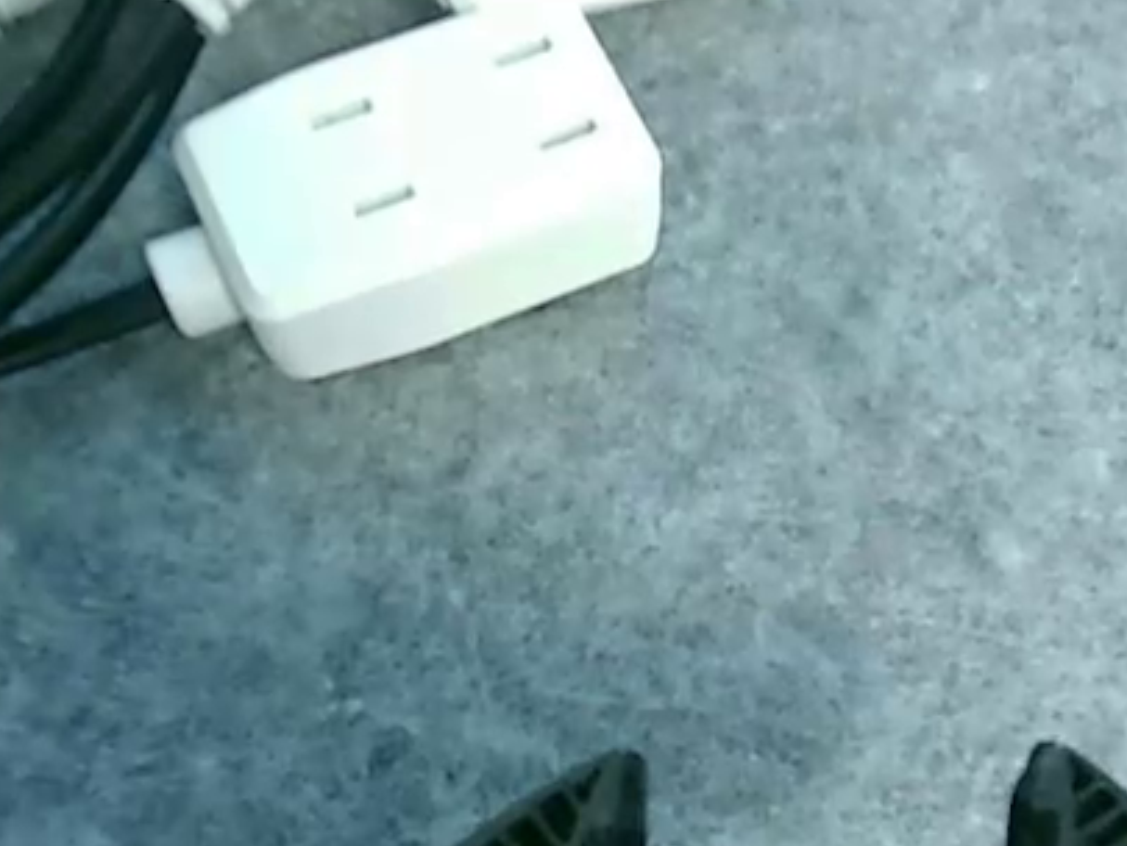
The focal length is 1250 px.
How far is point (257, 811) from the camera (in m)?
0.138
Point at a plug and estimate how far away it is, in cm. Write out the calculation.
Location: (446, 176)
Edges: (160, 286), (633, 105)
Size in pixels = sqrt((633 - 160)**2 + (286 - 105)**2) = 506 px
True size ~ 5.6 cm
Depth = focal length * true size / size in pixels = 1250 * 5.6 / 506 = 13.8 cm
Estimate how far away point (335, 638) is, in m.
0.144
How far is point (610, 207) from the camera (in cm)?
14.6
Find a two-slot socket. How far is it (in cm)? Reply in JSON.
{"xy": [360, 107], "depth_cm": 14.0}
